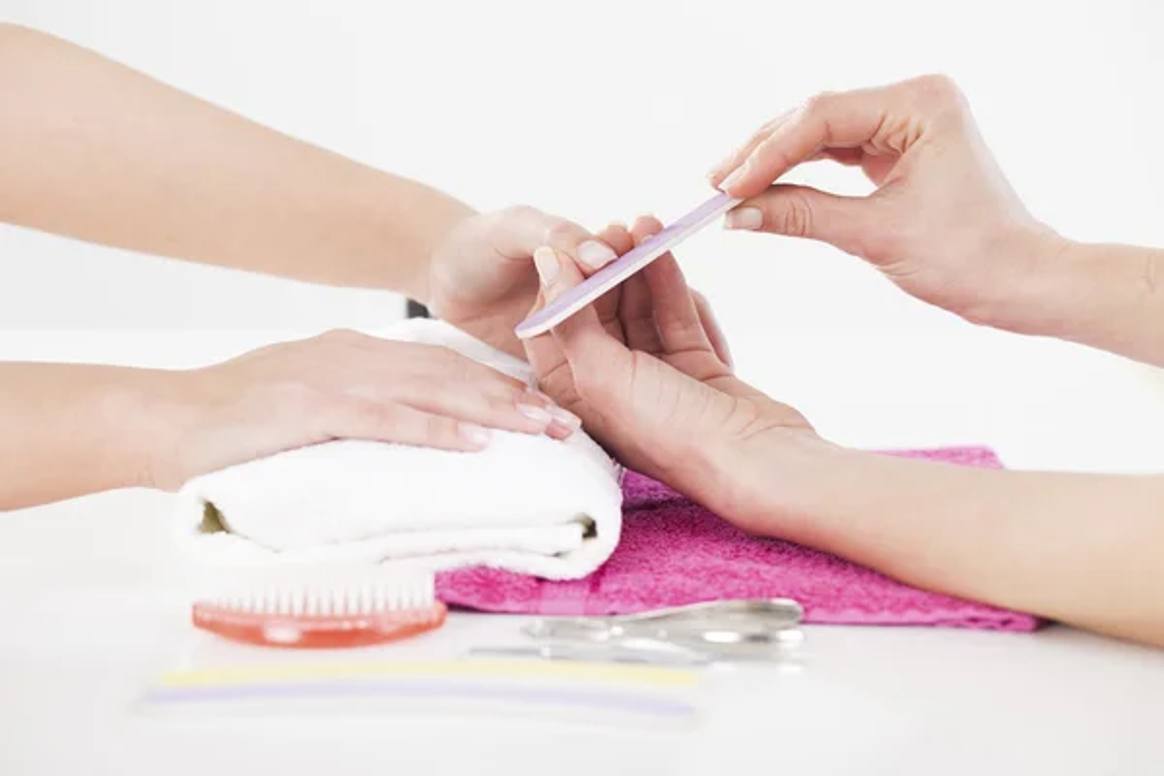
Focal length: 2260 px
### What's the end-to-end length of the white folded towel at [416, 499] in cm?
About 17.9 centimeters.

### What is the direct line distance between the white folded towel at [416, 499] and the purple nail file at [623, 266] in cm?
That's roughly 14.7 centimeters.

